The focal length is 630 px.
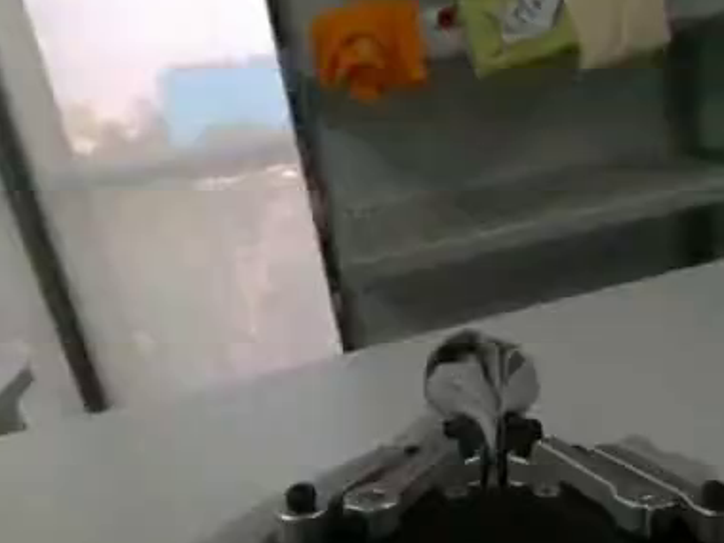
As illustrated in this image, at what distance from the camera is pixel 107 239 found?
5.681ft

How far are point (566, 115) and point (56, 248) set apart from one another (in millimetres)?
1342

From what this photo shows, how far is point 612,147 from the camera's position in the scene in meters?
1.537

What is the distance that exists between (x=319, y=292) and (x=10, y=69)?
90.9 cm

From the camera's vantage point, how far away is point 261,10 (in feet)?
5.233

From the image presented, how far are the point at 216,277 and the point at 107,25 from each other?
0.664 meters

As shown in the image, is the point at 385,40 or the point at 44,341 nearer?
the point at 385,40

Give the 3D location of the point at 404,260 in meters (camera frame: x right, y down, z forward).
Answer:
(0.081, -0.021, 1.144)

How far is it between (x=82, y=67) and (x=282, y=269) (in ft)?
2.246

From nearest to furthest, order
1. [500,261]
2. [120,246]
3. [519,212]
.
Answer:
[519,212] < [500,261] < [120,246]

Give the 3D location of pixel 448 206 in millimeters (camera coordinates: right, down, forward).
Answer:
(196, -144, 1393)

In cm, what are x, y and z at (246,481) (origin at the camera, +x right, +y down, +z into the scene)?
(-7.6, 14.2, 44.1)

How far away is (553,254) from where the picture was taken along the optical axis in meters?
1.557

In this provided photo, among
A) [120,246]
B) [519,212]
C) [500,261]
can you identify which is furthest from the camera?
[120,246]

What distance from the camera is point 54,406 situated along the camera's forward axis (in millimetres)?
1842

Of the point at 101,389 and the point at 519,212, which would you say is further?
the point at 101,389

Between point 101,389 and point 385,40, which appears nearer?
point 385,40

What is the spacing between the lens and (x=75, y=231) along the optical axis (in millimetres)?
1723

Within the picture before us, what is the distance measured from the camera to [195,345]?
181.5cm

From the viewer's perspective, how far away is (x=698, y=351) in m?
0.464

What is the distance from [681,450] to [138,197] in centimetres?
157.8

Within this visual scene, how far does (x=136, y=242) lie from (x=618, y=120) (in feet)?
4.217

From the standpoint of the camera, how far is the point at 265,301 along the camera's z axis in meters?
1.793
